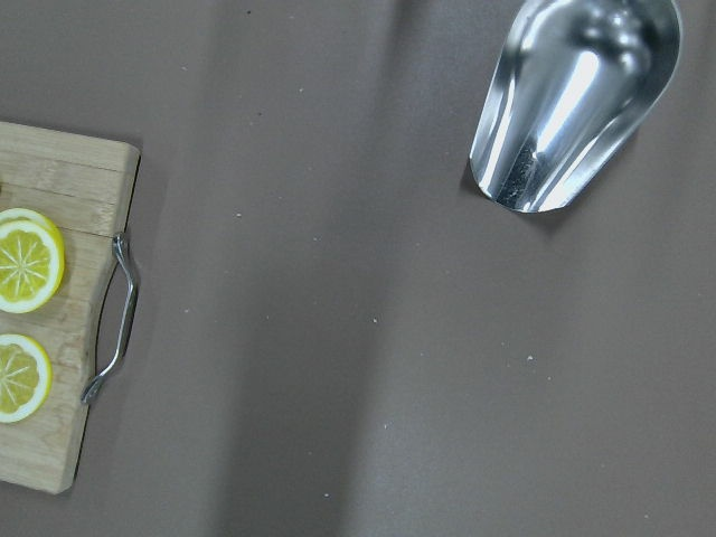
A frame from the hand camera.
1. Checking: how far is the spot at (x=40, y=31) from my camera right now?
37.7 centimetres
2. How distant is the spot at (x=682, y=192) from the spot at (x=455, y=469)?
23.1 centimetres
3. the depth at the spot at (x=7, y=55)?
37.9 centimetres
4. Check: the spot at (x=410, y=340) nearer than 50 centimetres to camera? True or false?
true
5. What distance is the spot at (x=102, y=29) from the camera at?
37.3 centimetres
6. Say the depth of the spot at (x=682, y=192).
33.2 centimetres
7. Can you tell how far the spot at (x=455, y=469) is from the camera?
33.7 centimetres
